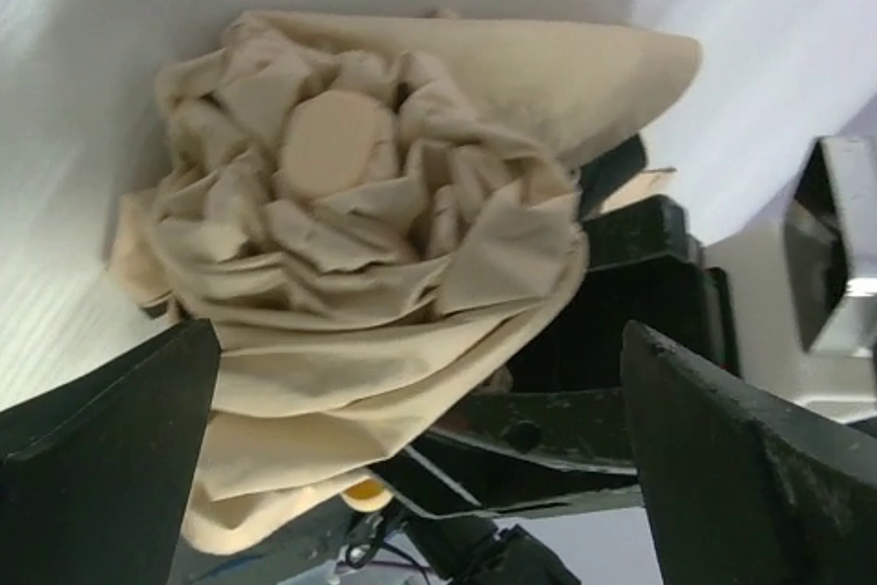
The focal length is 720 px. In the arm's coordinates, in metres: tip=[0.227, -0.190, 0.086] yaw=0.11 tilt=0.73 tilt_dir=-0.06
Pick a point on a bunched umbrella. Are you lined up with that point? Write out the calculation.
Bunched umbrella: pixel (344, 198)
Going straight down, the gripper lands at: (221, 149)
Gap right in the picture ≈ 0.006 m
Gap up in the picture ≈ 0.017 m (as if seen from straight overhead; perspective puts the point's pixel below the landing spot)
Picture right, in the arm's axes = (cos(yaw), sin(yaw)) = (cos(0.11), sin(0.11)) = (0.994, 0.110)
Picture up, in the arm's axes = (-sin(yaw), cos(yaw)) = (-0.110, 0.994)
Move = gap right × picture right + gap up × picture up = 0.006 × (0.994, 0.110) + 0.017 × (-0.110, 0.994) = (0.004, 0.018) m
New position = tip + move = (0.227, -0.190) + (0.004, 0.018) = (0.231, -0.172) m
Length of the move = √(0.004² + 0.018²) = 0.018 m
Lined up (within 0.02 m)? 0.018 < 0.02, so yes
